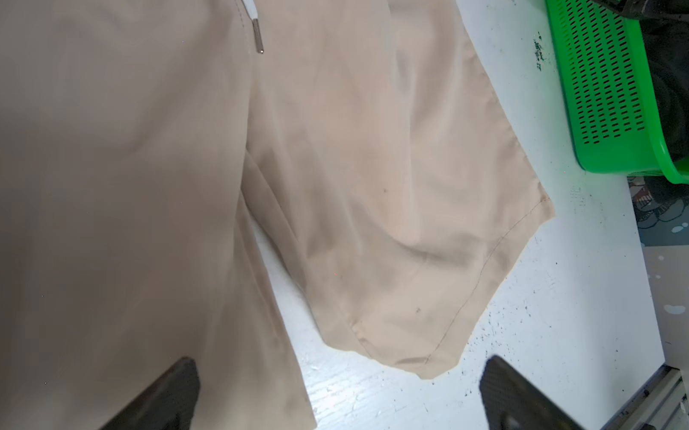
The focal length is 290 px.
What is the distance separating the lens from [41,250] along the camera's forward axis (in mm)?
116

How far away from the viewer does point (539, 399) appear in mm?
76

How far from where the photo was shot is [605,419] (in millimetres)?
389

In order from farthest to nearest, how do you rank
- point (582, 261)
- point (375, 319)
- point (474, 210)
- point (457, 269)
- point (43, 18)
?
1. point (582, 261)
2. point (474, 210)
3. point (457, 269)
4. point (375, 319)
5. point (43, 18)

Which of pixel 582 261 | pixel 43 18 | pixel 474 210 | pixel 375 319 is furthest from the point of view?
pixel 582 261

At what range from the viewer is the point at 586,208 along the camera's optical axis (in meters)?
0.45

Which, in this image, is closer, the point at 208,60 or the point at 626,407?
the point at 208,60

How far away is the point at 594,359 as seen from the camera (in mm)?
395

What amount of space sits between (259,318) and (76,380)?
0.08 metres

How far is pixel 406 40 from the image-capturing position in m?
0.27

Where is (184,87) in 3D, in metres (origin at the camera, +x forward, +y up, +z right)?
(0.145, 0.062, -0.083)

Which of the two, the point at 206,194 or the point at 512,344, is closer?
the point at 206,194

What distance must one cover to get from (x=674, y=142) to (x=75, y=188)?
73.5cm

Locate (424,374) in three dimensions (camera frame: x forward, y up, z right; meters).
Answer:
(0.232, -0.117, 0.063)

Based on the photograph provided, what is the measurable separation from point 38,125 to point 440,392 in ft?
0.98

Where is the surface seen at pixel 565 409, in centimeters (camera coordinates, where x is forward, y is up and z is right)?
(34.2, -20.8, 25.2)

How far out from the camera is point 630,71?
38.2cm

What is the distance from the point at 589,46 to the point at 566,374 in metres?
0.42

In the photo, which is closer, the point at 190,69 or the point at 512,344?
the point at 190,69

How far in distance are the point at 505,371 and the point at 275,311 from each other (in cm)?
13.0

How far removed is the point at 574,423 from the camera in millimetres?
70

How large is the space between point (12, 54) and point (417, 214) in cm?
25.1

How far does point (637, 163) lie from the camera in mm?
397
